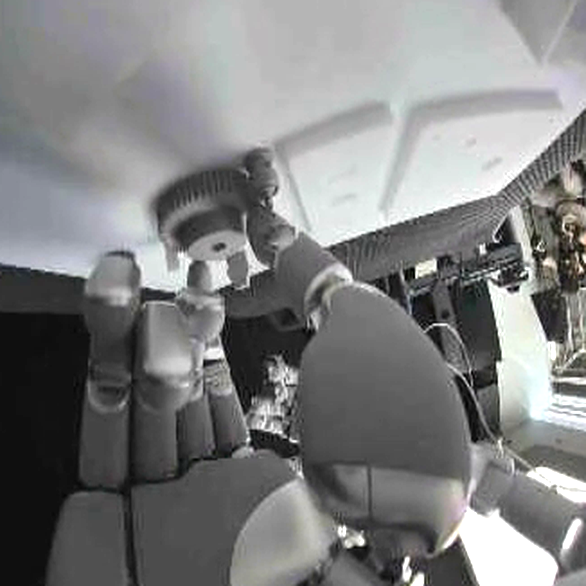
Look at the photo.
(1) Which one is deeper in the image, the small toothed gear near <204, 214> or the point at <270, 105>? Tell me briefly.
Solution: It would be the small toothed gear near <204, 214>.
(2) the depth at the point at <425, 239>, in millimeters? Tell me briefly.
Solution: 355mm or so.
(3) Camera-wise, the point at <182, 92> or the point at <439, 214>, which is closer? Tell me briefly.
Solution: The point at <182, 92> is the nearer one.
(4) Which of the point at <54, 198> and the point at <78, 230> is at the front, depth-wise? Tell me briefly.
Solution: The point at <54, 198> is in front.
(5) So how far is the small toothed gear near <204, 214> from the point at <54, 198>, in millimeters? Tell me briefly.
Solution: Straight line: 70mm.
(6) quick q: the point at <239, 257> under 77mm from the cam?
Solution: nope
